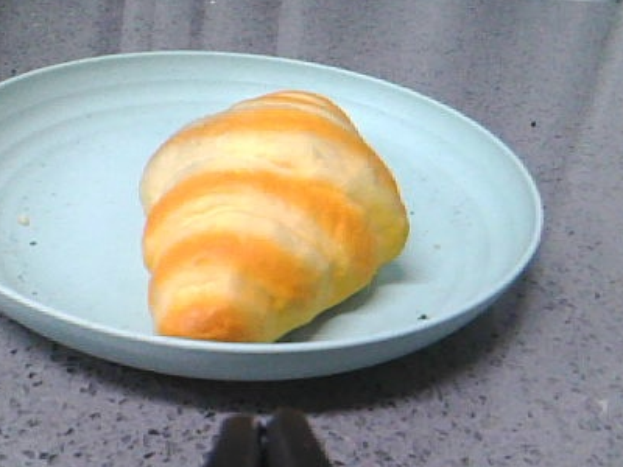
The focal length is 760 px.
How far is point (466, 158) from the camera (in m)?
0.29
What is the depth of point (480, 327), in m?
0.23
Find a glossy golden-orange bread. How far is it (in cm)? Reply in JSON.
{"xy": [270, 217], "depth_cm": 20.4}
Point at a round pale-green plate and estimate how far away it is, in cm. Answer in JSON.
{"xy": [16, 186], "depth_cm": 27.0}
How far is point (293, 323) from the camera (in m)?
0.21
